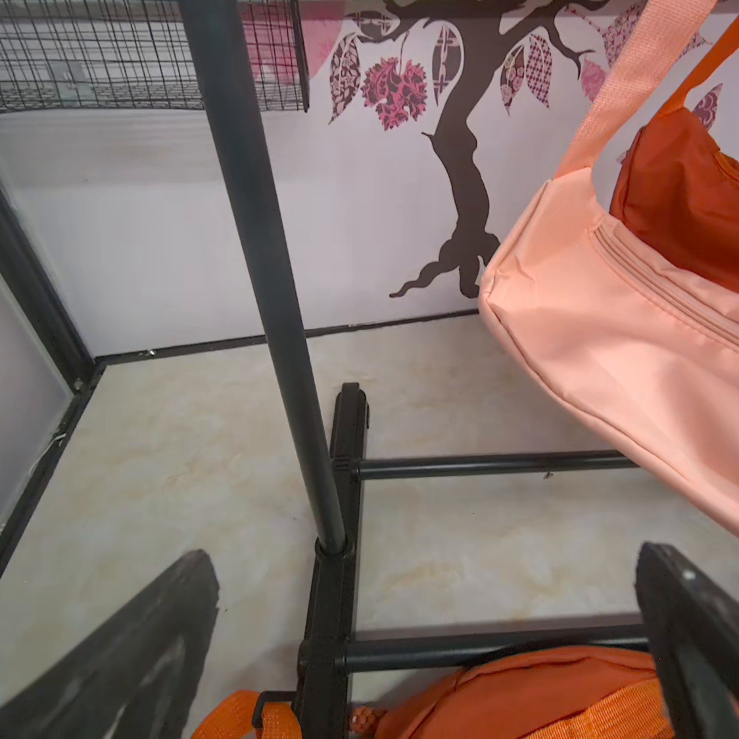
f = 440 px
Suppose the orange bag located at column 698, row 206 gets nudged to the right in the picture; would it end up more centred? no
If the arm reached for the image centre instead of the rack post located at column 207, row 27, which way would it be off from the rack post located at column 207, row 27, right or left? right
